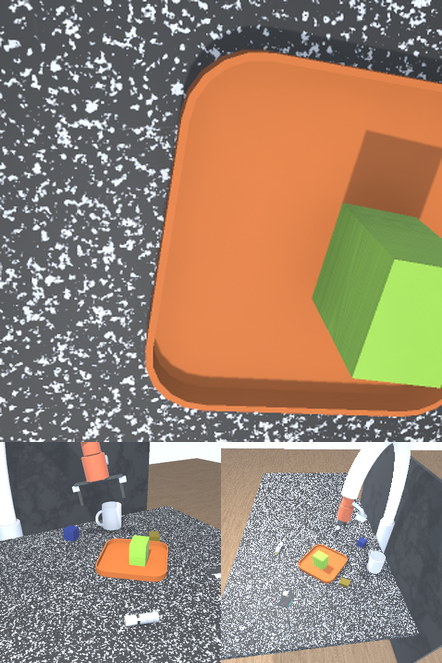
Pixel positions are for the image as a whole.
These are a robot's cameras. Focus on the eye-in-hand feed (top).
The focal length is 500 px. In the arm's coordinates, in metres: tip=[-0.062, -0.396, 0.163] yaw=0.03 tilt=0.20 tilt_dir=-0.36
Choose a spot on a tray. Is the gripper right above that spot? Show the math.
Tray: at (285, 213)
Where the gripper would land: (179, 177)
Gap right in the image ≈ 0.055 m
Gap up in the image ≈ -0.027 m
Image right, in the arm's axes = (cos(yaw), sin(yaw)) = (cos(0.03), sin(0.03)) = (1.000, 0.030)
Image up, in the arm's axes = (-sin(yaw), cos(yaw)) = (-0.030, 1.000)
Move = gap right × image right + gap up × image up = 0.055 × (1.000, 0.030) + (-0.027) × (-0.030, 1.000) = (0.056, -0.025) m
Goal = tip + move = (-0.062, -0.396) + (0.056, -0.025) = (-0.006, -0.421) m
Distance to move = √(0.056² + (-0.025)²) = 0.061 m
Lined up (within 0.02 m)? 0.061 ≥ 0.02, so no
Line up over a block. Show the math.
Block: at (394, 297)
Where the gripper would land: (179, 177)
Gap right in the image ≈ 0.088 m
Gap up in the image ≈ -0.040 m
Image right, in the arm's axes = (cos(yaw), sin(yaw)) = (cos(0.03), sin(0.03)) = (1.000, 0.030)
Image up, in the arm's axes = (-sin(yaw), cos(yaw)) = (-0.030, 1.000)
Move = gap right × image right + gap up × image up = 0.088 × (1.000, 0.030) + (-0.040) × (-0.030, 1.000) = (0.089, -0.037) m
Goal = tip + move = (-0.062, -0.396) + (0.089, -0.037) = (0.027, -0.433) m
Distance to move = √(0.089² + (-0.037)²) = 0.096 m
Lined up to begin with (within 0.02 m)? 0.096 ≥ 0.02, so no
